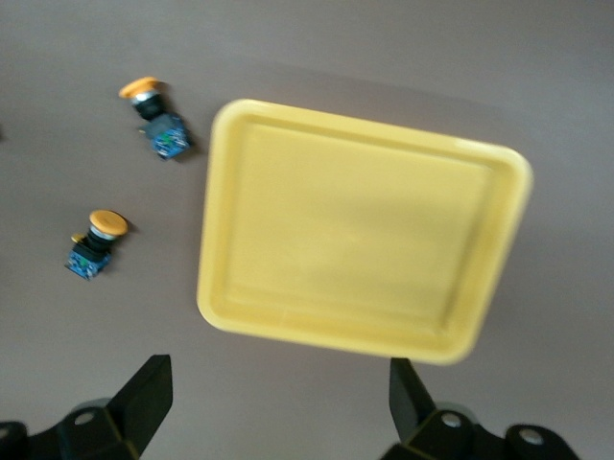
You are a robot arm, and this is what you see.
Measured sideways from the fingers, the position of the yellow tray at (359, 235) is 71 mm to the right.
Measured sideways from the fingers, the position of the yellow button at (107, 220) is 209 mm to the left.
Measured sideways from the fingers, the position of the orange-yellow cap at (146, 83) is 146 mm to the left.
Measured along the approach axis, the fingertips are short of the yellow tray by 274 mm.
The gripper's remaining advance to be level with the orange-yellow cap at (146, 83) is 219 mm.
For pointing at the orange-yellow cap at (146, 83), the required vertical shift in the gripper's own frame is up.
